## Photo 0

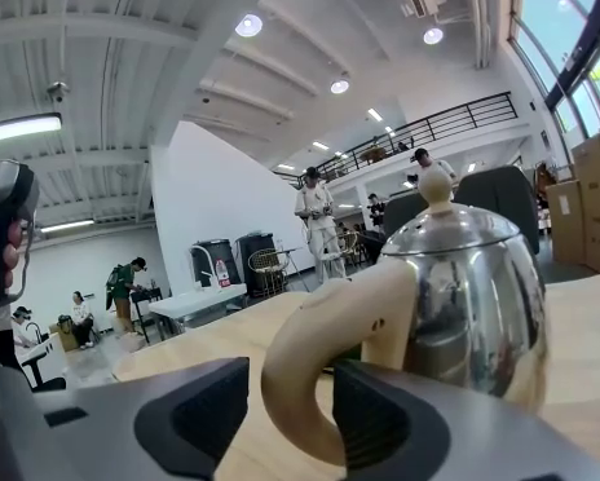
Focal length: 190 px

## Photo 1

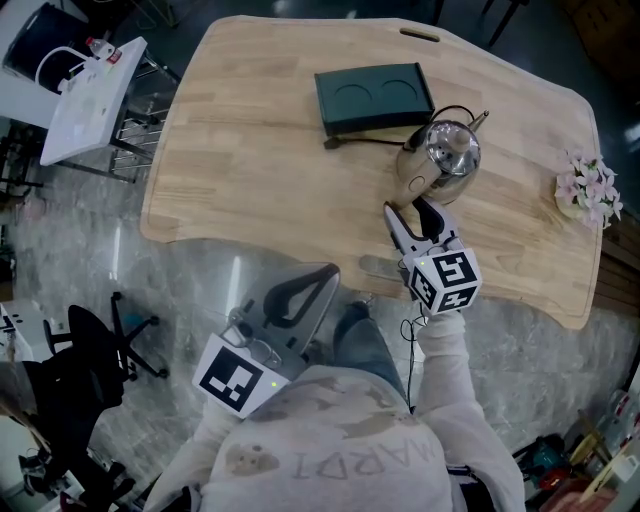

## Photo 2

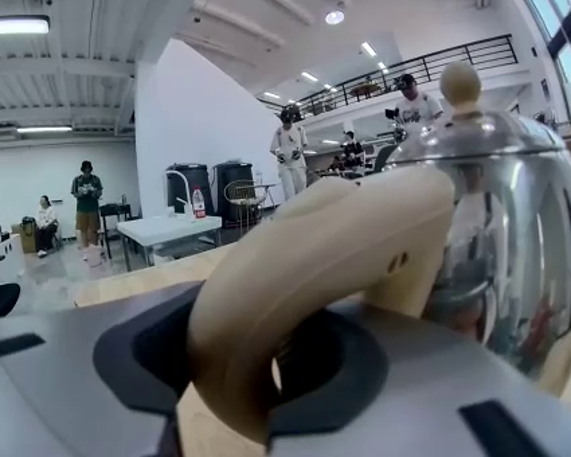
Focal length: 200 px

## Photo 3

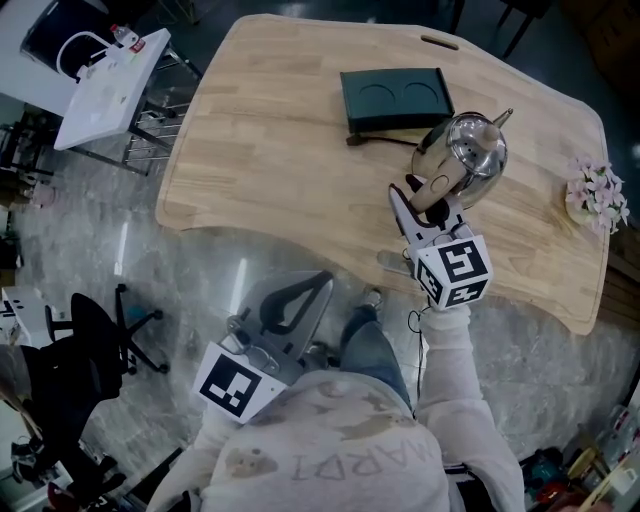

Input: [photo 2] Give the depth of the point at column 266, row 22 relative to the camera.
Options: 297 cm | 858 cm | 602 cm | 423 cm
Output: 423 cm
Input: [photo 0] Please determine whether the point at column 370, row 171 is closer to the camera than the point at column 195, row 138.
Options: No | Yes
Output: No
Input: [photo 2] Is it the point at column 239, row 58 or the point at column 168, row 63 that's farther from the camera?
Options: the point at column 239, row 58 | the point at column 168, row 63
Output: the point at column 239, row 58
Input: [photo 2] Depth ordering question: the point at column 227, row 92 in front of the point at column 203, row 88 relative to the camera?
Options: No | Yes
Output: No
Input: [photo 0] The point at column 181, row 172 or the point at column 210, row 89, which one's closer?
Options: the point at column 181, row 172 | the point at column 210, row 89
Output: the point at column 181, row 172
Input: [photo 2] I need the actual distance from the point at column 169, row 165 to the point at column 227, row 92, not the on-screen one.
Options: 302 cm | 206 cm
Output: 206 cm
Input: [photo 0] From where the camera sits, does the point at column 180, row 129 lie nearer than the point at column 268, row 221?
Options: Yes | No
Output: Yes
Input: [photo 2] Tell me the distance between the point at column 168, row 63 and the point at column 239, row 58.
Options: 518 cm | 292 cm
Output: 518 cm
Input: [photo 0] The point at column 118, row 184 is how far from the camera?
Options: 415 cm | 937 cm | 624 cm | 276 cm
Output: 276 cm
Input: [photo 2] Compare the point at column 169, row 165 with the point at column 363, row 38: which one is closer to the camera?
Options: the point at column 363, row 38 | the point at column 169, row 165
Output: the point at column 169, row 165
